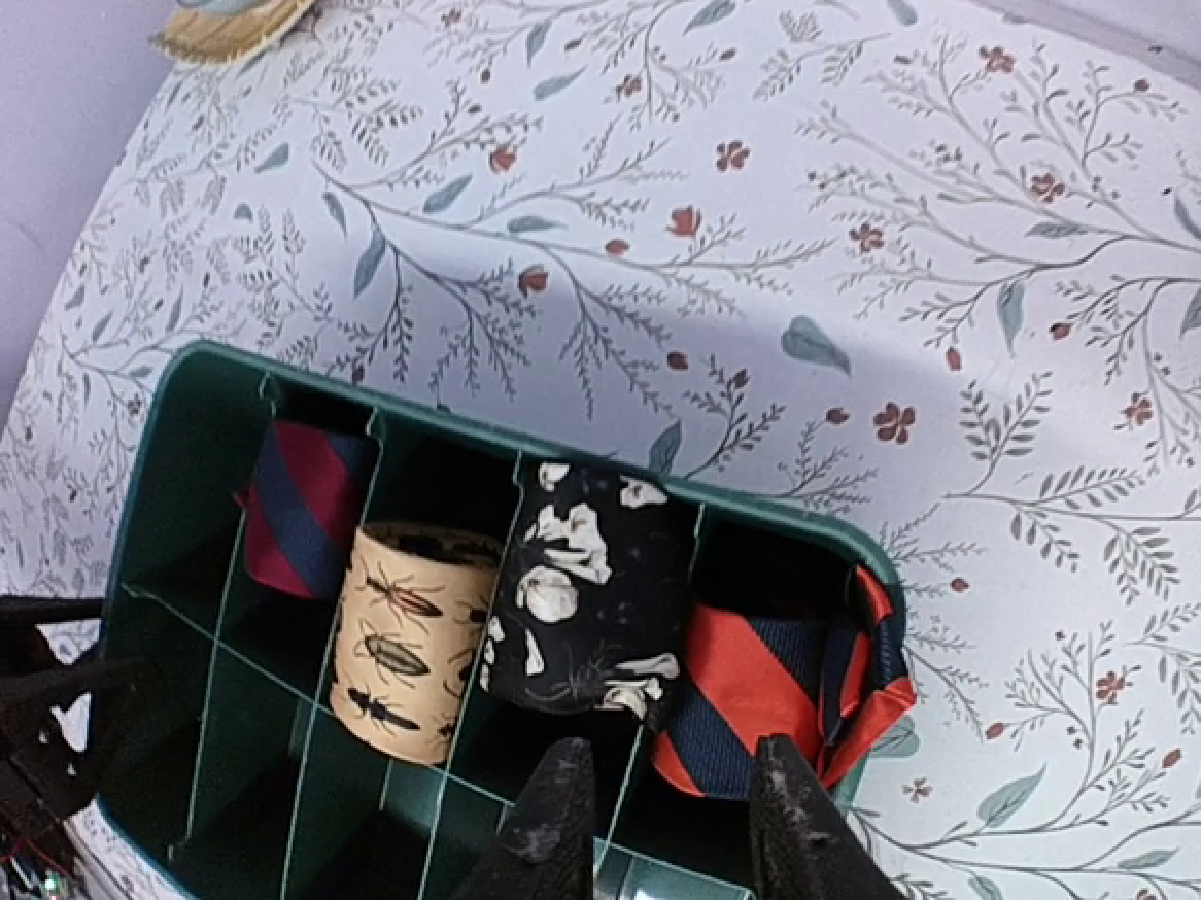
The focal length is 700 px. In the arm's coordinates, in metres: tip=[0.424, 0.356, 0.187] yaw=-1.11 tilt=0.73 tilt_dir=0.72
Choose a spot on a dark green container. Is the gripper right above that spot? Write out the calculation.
Dark green container: pixel (239, 785)
Where the gripper would land: (750, 673)
Gap right in the image ≈ -0.242 m
Gap up in the image ≈ -0.078 m
Image right, in the arm's axes = (cos(yaw), sin(yaw)) = (cos(-1.11), sin(-1.11)) = (0.445, -0.896)
Image up, in the arm's axes = (-sin(yaw), cos(yaw)) = (0.896, 0.445)
Move = gap right · image right + gap up · image up = -0.242 · (0.445, -0.896) + (-0.078) · (0.896, 0.445) = (-0.178, 0.182) m
Goal = tip + move = (0.424, 0.356) + (-0.178, 0.182) = (0.246, 0.538) m
Length of the move = √((-0.178)² + 0.182²) = 0.255 m
Lined up (within 0.02 m)? 0.255 ≥ 0.02, so no
